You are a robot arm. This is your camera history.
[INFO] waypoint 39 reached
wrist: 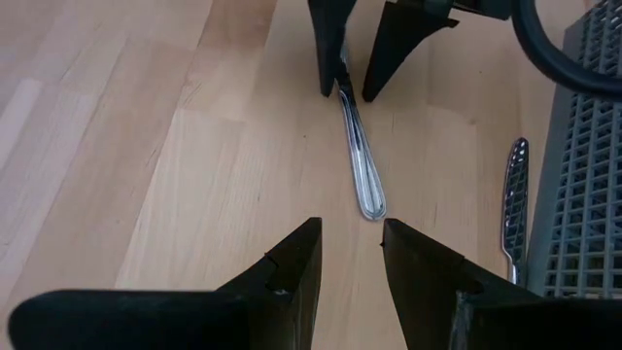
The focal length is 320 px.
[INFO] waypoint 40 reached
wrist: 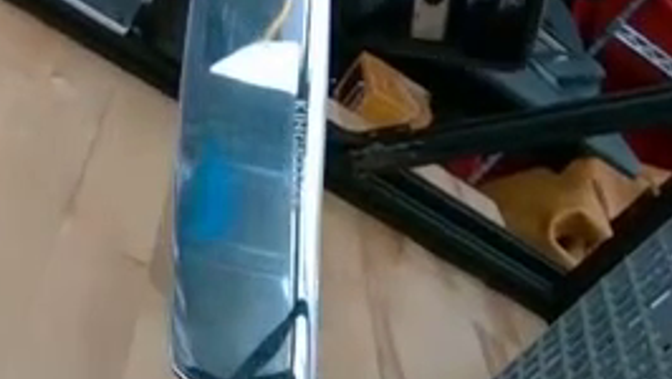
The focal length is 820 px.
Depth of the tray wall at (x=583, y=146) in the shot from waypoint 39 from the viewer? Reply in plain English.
I'd estimate 0.242 m.

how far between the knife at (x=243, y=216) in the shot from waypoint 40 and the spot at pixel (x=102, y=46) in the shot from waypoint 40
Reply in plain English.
Around 0.446 m.

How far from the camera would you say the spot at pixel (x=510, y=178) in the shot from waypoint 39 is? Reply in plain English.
Around 0.259 m.

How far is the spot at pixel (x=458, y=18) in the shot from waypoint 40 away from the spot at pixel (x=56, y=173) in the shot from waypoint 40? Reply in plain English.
I'd say 0.234 m.

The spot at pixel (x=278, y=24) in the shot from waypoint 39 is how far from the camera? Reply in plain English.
The camera is 0.254 m from the spot at pixel (x=278, y=24) in the shot from waypoint 39.

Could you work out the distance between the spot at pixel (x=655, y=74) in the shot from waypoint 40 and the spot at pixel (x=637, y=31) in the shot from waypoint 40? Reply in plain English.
It comes to 0.118 m.

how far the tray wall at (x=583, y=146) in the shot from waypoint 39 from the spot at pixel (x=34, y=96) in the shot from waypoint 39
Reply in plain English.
I get 0.391 m.

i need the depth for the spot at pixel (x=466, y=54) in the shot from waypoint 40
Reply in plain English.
0.243 m.

